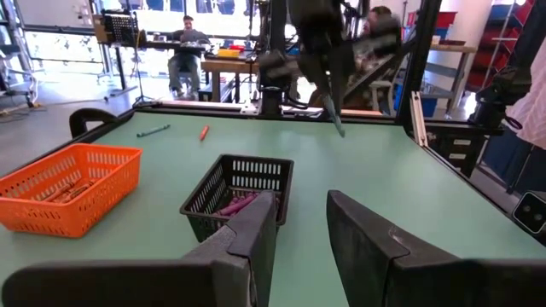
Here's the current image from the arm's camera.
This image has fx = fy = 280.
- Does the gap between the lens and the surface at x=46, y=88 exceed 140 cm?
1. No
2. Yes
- 2. Yes
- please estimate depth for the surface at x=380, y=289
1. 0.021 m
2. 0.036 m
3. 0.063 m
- 3. 0.063 m
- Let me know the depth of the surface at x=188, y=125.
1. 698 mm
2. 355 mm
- 1. 698 mm
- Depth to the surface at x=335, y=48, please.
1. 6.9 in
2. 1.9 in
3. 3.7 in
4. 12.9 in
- 4. 12.9 in
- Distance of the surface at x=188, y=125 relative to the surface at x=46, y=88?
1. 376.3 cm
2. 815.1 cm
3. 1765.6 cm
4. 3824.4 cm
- 1. 376.3 cm
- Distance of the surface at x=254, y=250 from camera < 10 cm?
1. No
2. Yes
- 2. Yes
